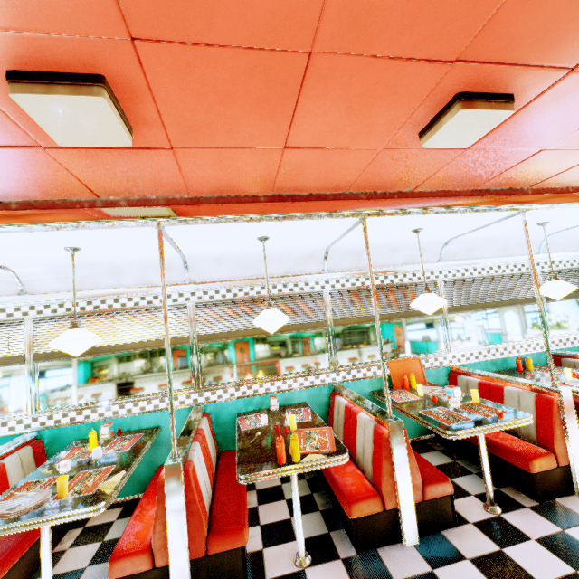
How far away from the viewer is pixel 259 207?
241 centimetres

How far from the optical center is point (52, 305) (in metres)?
3.79

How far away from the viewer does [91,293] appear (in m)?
3.78

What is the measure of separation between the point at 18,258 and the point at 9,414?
203cm

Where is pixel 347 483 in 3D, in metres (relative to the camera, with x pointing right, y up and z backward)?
(0.58, -1.94, -2.89)

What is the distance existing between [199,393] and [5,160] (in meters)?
3.22

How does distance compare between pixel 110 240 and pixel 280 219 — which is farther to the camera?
pixel 110 240

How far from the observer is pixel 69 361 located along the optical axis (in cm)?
379

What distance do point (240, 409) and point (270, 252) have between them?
2.24m

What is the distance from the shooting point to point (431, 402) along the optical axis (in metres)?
3.66

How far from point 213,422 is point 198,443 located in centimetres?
106

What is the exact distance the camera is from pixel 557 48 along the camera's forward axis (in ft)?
4.25

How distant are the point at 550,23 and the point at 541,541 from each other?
147 inches

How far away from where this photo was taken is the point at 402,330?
15.3ft

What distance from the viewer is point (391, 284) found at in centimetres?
466

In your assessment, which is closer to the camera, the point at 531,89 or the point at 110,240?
the point at 531,89

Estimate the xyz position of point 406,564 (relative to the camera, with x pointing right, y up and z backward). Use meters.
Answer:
(0.99, -2.32, -2.45)

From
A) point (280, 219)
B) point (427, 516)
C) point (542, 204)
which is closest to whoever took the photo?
point (280, 219)

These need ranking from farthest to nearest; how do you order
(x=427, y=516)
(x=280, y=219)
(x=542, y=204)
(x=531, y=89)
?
(x=542, y=204) > (x=427, y=516) > (x=280, y=219) > (x=531, y=89)

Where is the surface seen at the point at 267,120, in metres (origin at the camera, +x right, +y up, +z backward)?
(-0.12, 0.90, -1.55)

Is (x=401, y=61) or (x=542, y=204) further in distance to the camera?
(x=542, y=204)

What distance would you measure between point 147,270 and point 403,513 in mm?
3934

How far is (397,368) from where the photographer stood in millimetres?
4477
